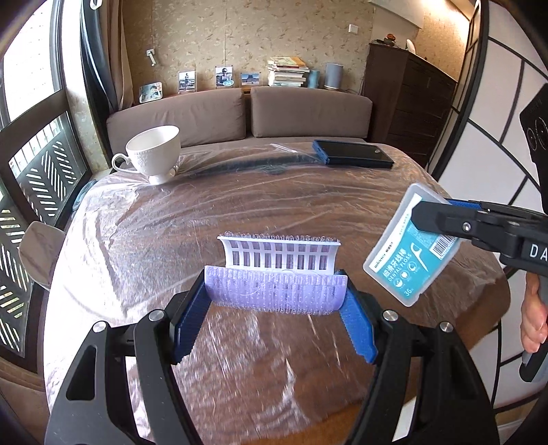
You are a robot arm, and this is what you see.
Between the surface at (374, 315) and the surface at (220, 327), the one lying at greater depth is the surface at (220, 327).
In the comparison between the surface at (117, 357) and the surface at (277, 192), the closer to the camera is the surface at (117, 357).
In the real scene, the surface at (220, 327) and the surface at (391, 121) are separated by 67.1 inches, point to point.
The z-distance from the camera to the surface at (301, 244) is 4.4 inches.
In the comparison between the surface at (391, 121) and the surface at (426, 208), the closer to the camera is the surface at (426, 208).
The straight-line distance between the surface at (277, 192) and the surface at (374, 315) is 8.8 inches.
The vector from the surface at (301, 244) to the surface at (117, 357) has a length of 4.0 inches.
